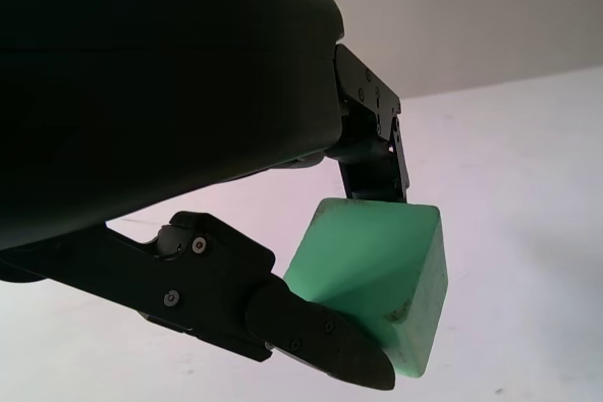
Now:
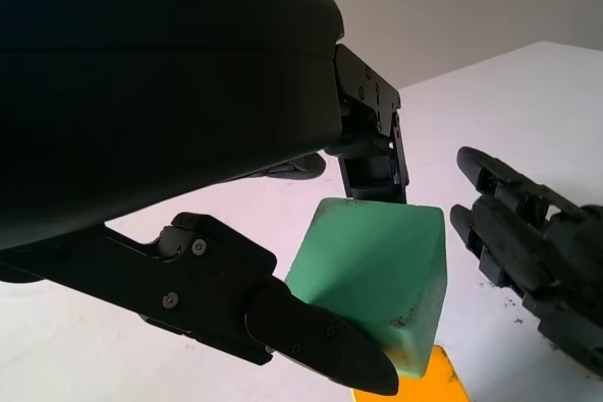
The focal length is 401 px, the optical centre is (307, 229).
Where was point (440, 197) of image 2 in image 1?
out of view
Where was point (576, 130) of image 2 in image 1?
out of view
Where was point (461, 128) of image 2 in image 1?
out of view
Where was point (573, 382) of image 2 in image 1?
out of view
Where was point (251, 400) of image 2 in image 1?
out of view
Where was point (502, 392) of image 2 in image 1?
out of view
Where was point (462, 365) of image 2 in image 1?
out of view
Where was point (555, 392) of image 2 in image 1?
out of view
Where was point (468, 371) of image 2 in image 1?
out of view
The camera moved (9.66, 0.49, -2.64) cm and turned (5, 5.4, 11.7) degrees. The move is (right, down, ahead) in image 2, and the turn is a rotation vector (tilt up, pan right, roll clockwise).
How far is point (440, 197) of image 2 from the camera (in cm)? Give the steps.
In image 1: out of view, so can't triangulate
Estimated depth ≈ 39.1 cm
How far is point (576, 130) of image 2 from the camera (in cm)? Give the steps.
In image 1: out of view, so can't triangulate
Estimated depth ≈ 42.5 cm
